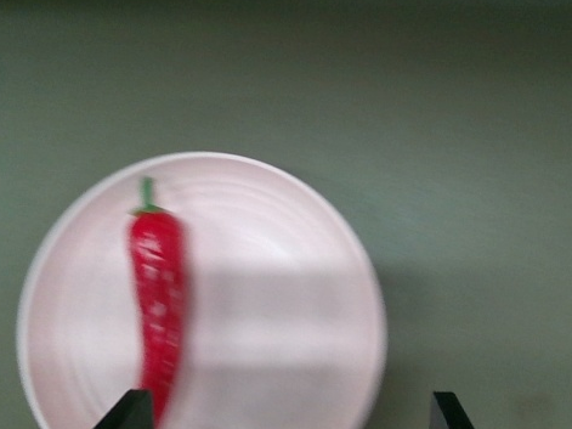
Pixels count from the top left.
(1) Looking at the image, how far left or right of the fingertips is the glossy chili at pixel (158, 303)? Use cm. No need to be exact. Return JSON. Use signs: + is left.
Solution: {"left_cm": 8}
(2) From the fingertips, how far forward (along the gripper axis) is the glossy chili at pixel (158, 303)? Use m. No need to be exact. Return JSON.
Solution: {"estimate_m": 0.10}
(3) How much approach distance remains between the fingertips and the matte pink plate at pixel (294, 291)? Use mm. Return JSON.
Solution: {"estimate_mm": 116}
